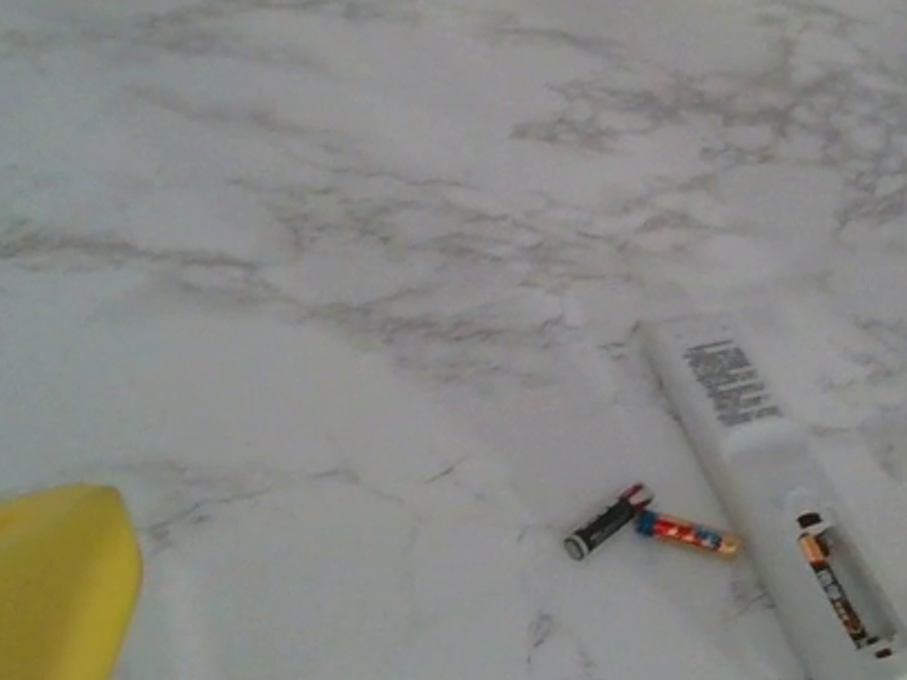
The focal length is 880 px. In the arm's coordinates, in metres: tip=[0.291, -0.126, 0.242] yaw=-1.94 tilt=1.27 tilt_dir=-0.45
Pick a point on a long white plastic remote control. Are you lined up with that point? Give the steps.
Long white plastic remote control: at (845, 629)
Where the gripper would land if lowered straight down: below the picture
Gap right in the picture ~ 0.163 m
Gap up in the picture ~ 0.081 m
Picture right, in the arm's axes = (cos(yaw), sin(yaw)) = (cos(-1.94), sin(-1.94)) = (-0.361, -0.933)
Picture up, in the arm's axes = (-sin(yaw), cos(yaw)) = (0.933, -0.361)
Move = gap right * picture right + gap up * picture up = 0.163 * (-0.361, -0.933) + 0.081 * (0.933, -0.361) = (0.017, -0.181) m
New position = tip + move = (0.291, -0.126) + (0.017, -0.181) = (0.308, -0.307) m
Length of the move = sqrt(0.017**2 + (-0.181)**2) = 0.182 m
Lined up (within 0.02 m)? 0.182 >= 0.02, so no
